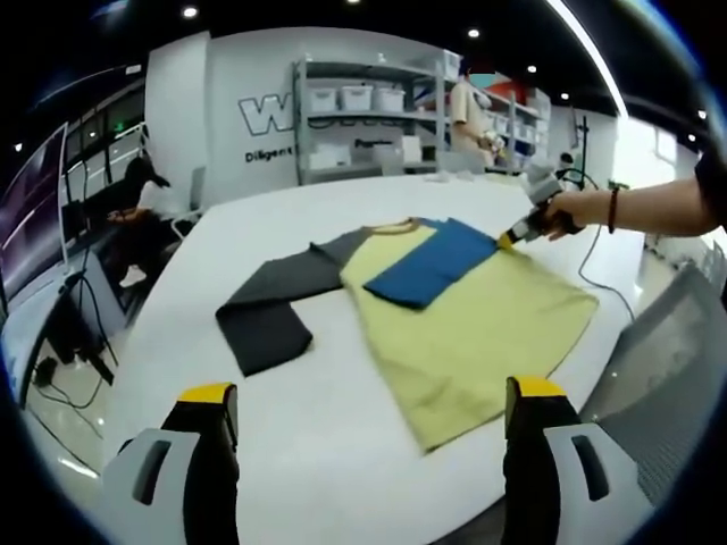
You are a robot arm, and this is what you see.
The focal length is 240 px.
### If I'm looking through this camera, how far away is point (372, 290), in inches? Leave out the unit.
12.4

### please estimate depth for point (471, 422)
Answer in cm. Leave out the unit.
15.5

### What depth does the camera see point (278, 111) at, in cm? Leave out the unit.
208.4

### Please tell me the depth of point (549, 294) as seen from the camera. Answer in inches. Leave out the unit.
11.5

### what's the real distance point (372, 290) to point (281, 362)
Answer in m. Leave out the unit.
0.149

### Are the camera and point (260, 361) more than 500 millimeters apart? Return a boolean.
False

